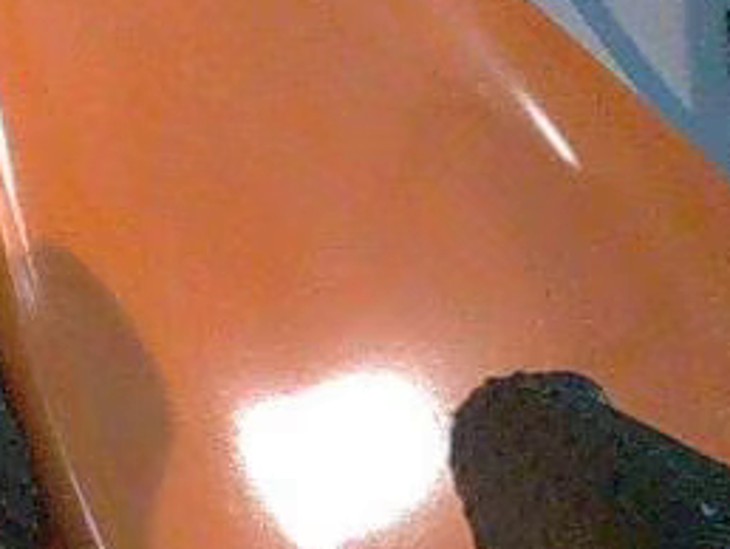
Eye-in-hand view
(1) is the point at (626, 445) further away than 6 inches from cam
Write 1 for yes and 0 for no.
Solution: 0
(2) Please report the distance between the lens and the point at (338, 66).
Solution: Approximately 8.1 inches.
(3) What distance is the point at (649, 292) from the camera at?
Solution: About 10.2 inches from the camera.
(4) At what distance from the camera does the point at (479, 207) appear?
Solution: About 8.9 inches from the camera.
